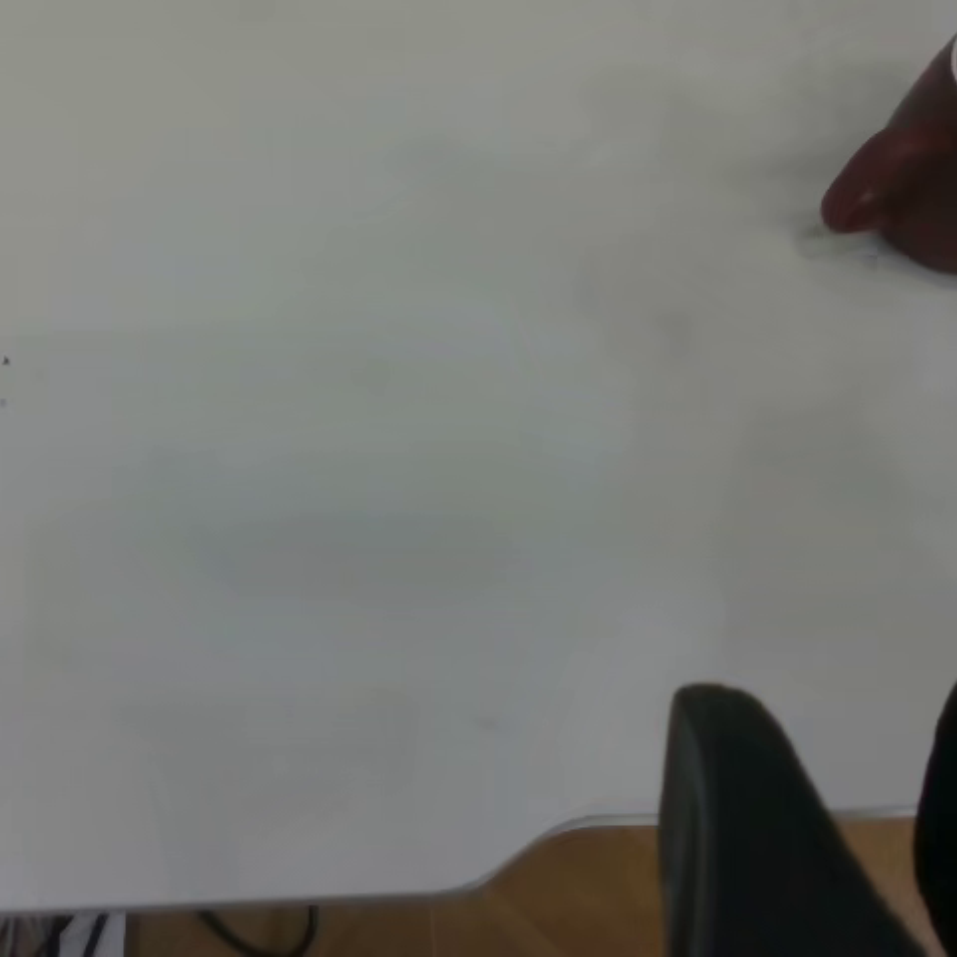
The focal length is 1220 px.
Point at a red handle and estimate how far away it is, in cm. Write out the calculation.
Position in the image: (896, 158)
Edges: (833, 228), (926, 126)
Span in pixels = sqrt((926 - 833)^2 + (228 - 126)^2) = 138 px
Real span: about 5.8 cm
Distance from the camera = focal length * real span / span in pixels = 1220 * 5.8 / 138 = 51.3 cm
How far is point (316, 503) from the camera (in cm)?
52.3
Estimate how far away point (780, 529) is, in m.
0.521
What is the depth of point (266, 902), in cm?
45.8
